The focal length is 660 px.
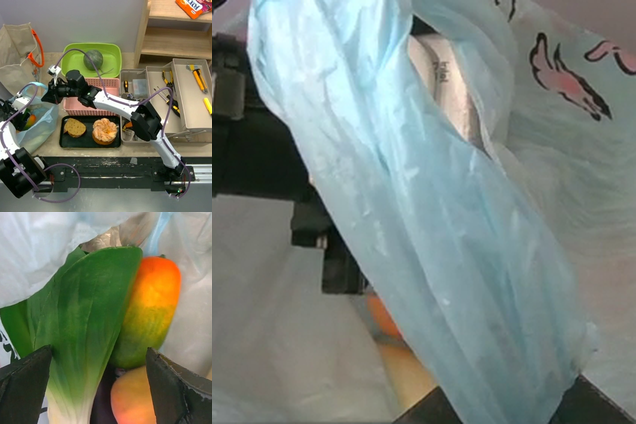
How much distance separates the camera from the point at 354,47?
0.286 ft

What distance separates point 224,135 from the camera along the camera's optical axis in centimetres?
23.0

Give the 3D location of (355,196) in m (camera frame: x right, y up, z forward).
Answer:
(-0.008, 0.002, 0.084)

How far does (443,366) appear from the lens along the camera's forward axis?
82 mm

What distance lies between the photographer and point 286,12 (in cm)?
8.9

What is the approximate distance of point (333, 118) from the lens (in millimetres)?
86

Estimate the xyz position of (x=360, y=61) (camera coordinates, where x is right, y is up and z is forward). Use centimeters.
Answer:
(-0.8, 1.9, 8.7)

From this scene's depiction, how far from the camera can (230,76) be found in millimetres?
229

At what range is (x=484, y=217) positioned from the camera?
8.1 cm

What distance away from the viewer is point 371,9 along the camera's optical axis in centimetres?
8.7

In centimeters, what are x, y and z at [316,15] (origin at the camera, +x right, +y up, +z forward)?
(-1.3, 2.5, 8.8)

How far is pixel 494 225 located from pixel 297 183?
0.172 meters

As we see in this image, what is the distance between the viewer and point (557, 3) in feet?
1.388
